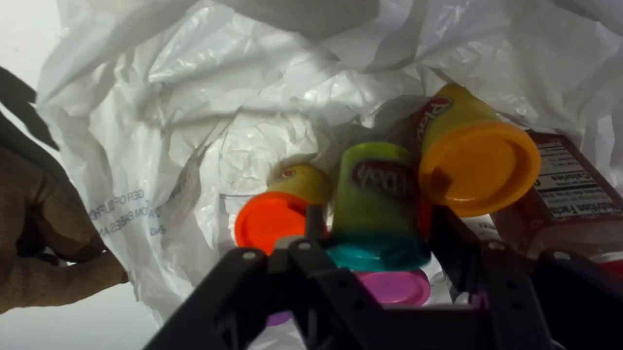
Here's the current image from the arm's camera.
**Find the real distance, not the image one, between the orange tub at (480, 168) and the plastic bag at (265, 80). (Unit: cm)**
About 10.8 centimetres.

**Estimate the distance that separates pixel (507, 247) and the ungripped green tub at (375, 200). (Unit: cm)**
About 5.6 centimetres.

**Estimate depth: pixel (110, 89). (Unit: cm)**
About 14.7 centimetres.

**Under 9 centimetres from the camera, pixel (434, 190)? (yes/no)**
No.

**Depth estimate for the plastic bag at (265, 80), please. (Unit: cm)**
About 17.1 centimetres.

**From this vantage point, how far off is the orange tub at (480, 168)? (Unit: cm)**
About 16.2 centimetres.

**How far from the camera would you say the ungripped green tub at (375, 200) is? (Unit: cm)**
About 16.2 centimetres.

